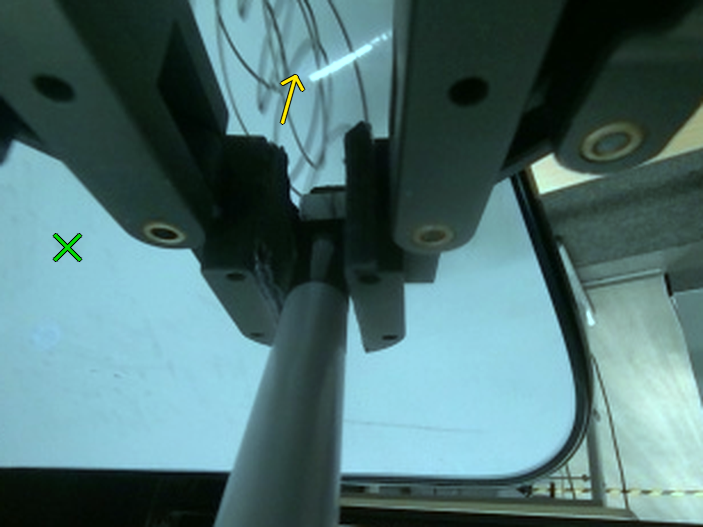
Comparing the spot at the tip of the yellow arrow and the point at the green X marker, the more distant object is the point at the green X marker.
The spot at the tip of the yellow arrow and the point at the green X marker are 138 mm apart.
